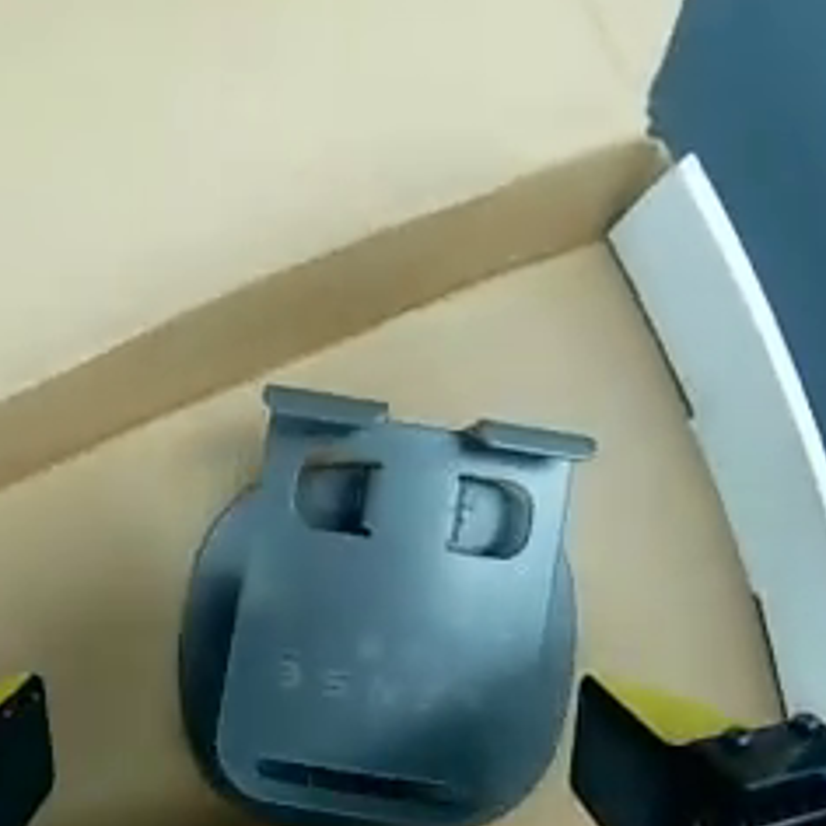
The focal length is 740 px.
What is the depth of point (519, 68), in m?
0.119
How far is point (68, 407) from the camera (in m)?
0.138
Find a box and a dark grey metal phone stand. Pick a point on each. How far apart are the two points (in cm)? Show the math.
Box: pixel (313, 92), depth ~ 11.9 cm
Dark grey metal phone stand: pixel (383, 621), depth ~ 13.2 cm
Gap in the image plane ~ 9.5 cm
Depth gap = 13.2 - 11.9 = 1.3 cm
Total distance = sqrt(gap in the image plane**2 + depth gap**2) = sqrt(9.5**2 + 1.3**2) = 9.6 cm
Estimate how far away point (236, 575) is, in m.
0.153
